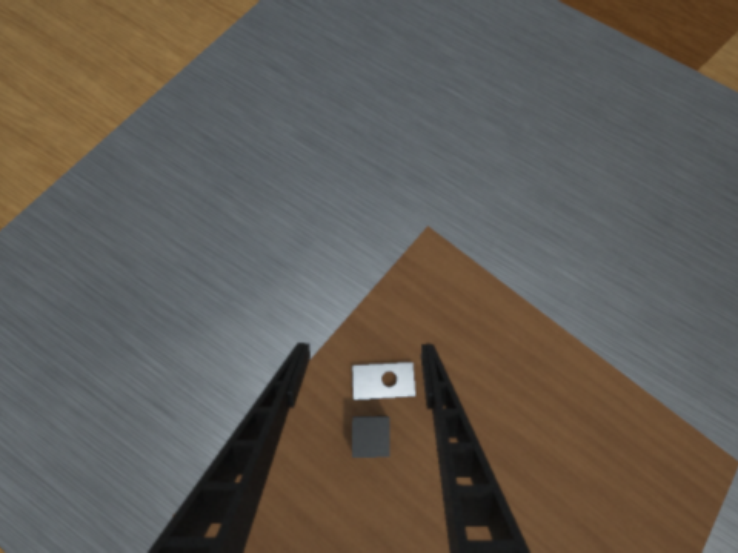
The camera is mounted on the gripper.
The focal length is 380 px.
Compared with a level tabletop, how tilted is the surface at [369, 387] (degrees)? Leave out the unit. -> 0
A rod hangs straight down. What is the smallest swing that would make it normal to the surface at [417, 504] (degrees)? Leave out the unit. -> 0
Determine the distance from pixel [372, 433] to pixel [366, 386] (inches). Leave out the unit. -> 2.1
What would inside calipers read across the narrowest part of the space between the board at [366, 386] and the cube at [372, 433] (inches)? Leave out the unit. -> 0.7
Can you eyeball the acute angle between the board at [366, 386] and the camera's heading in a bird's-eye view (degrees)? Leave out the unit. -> 83
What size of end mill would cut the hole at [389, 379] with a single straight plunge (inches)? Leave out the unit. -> 0.7
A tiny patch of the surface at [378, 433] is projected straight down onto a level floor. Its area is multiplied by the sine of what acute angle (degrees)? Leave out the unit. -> 90
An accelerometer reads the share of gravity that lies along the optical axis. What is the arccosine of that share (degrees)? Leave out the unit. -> 18
